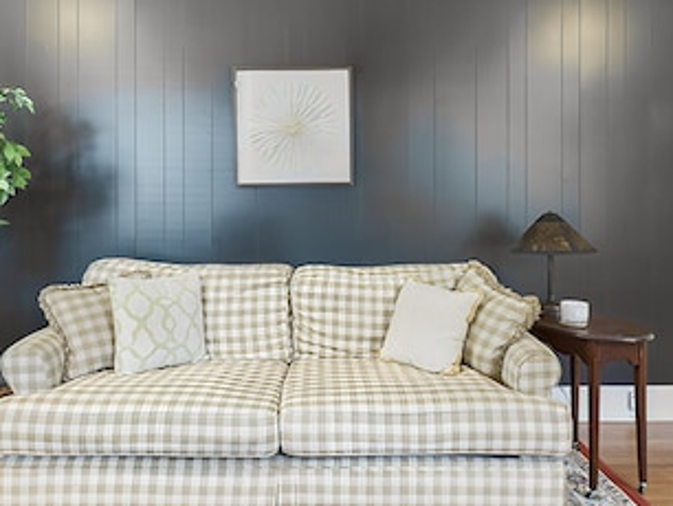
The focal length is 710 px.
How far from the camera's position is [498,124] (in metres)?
3.77

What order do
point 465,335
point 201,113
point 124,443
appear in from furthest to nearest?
1. point 201,113
2. point 465,335
3. point 124,443

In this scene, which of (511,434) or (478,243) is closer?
(511,434)

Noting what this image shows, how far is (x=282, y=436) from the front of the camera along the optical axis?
2413mm

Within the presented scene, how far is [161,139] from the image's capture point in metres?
3.69

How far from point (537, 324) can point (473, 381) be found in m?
0.75

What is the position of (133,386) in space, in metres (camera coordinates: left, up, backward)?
(0.72, -0.47, -2.55)

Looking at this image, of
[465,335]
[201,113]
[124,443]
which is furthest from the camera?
[201,113]

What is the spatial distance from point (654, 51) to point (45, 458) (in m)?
3.51

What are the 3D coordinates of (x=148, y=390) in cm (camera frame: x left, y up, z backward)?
(66, -48, -251)

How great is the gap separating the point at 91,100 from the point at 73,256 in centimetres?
82

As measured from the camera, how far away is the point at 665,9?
12.5ft

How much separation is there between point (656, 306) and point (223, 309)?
234 cm

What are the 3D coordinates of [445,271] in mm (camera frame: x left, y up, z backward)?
(-498, -82, -3281)

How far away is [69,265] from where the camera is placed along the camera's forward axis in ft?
12.2

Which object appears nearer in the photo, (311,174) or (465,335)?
(465,335)

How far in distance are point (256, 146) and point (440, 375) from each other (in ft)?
5.29

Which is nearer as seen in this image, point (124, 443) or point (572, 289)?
point (124, 443)

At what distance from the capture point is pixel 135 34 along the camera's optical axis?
366 cm

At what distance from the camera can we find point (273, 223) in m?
3.75

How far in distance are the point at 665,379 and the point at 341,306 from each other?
194cm

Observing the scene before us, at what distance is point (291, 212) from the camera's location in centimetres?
375

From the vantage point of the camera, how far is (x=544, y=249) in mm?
3187
